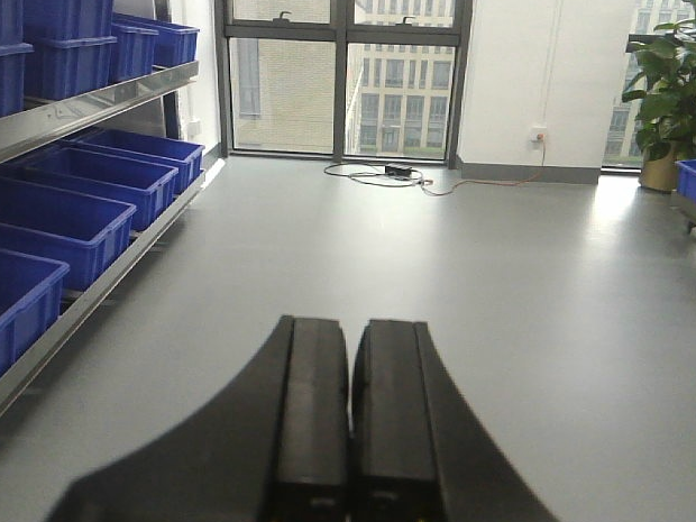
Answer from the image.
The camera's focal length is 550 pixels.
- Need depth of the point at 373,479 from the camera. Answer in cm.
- About 8.6 centimeters.
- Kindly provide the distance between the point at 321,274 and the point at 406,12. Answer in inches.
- About 88.3 inches.
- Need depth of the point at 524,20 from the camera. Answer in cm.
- About 336.5 centimeters.
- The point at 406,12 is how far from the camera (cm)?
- About 362.2 centimeters.
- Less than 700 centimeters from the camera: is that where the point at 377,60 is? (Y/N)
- Y.
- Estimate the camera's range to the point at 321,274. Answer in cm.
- About 224.5 centimeters.
